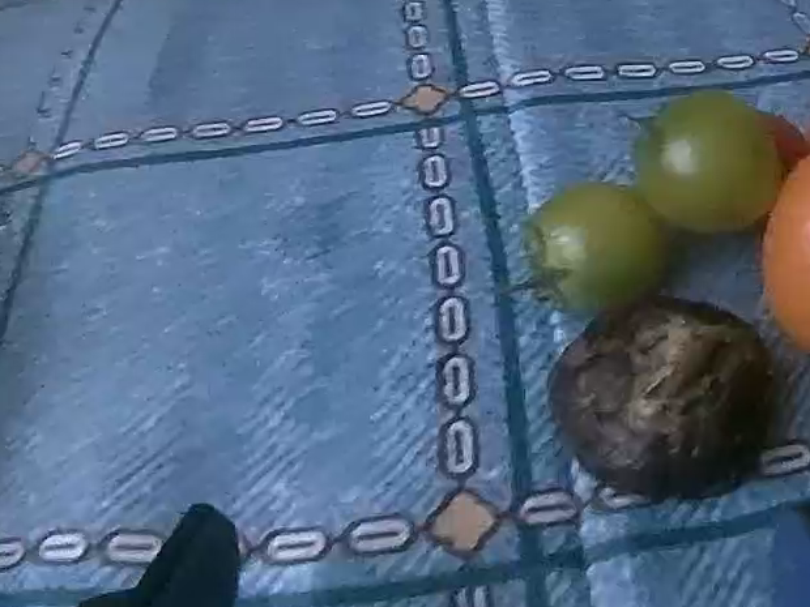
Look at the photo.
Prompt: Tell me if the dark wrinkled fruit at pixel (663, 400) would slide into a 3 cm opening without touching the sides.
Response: no

